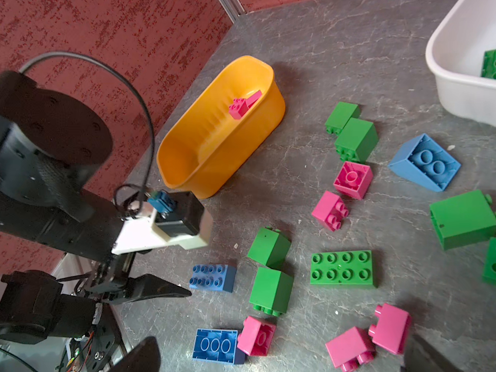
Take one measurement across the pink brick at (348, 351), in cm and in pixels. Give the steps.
Actual size: about 3.6 cm
Edges: (332, 361), (370, 339)
Size in the image = sqrt((370 - 332)^2 + (361 - 339)^2) = 44 px
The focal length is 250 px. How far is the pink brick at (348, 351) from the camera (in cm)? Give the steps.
Distance = focal length * actual size / size in the image = 250 * 3.6 / 44 = 20.5 cm
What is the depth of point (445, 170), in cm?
25.2
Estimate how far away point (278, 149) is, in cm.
40.1
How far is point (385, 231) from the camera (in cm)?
26.3
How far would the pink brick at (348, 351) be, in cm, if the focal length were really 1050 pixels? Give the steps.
Distance = focal length * actual size / size in the image = 1050 * 3.6 / 44 = 85.9 cm
